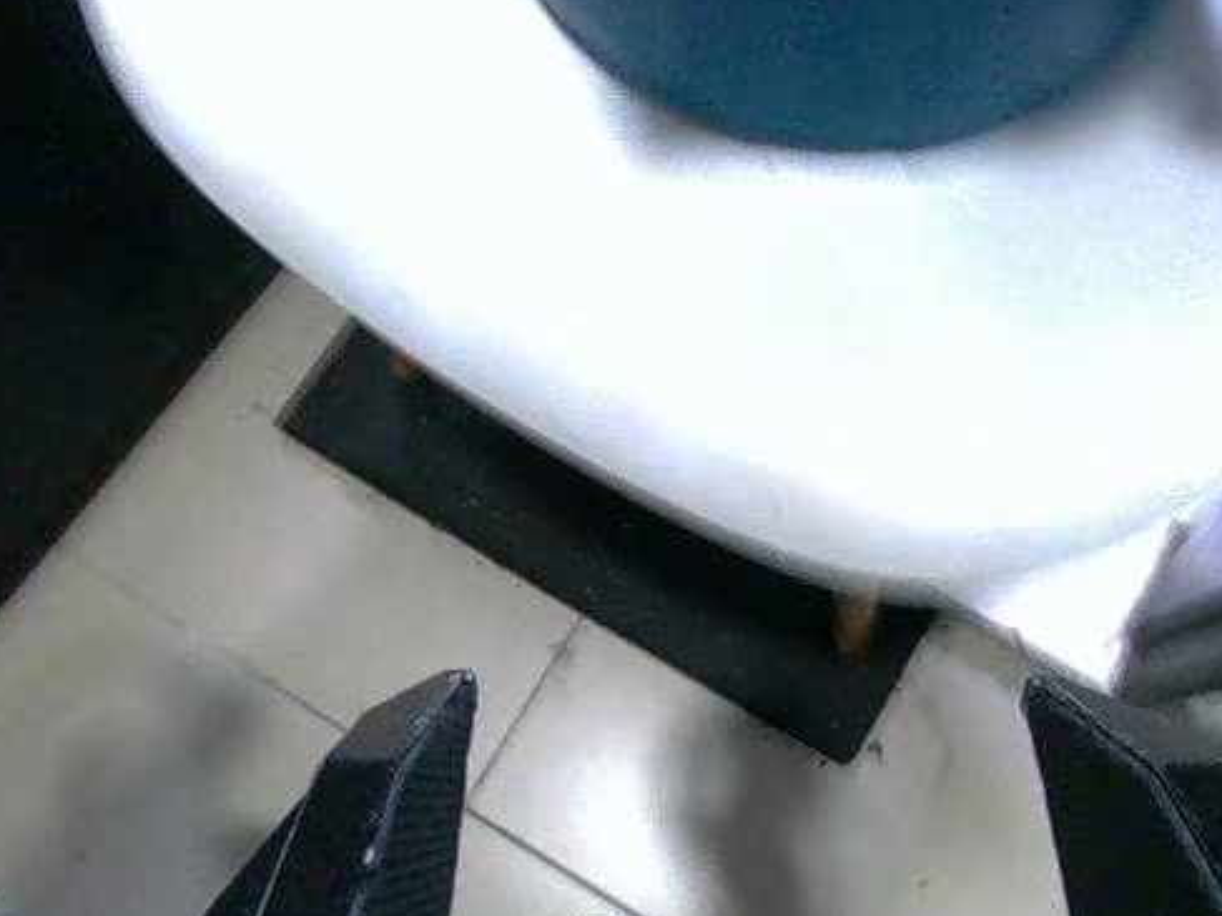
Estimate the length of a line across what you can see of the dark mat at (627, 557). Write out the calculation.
Physical size ≈ 42.9 cm
Edge pixels: (296, 392), (891, 689)
Size in the image = √((891 - 296)² + (689 - 392)²) = 665 px
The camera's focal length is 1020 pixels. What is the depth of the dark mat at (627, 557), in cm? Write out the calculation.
Distance = focal length · physical size / size in the image = 1020 · 42.9 / 665 = 65.8 cm
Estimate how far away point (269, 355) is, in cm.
70.9
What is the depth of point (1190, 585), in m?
0.54
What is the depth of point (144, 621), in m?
0.73
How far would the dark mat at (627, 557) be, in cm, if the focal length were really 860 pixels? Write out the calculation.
Distance = focal length · physical size / size in the image = 860 · 42.9 / 665 = 55.5 cm
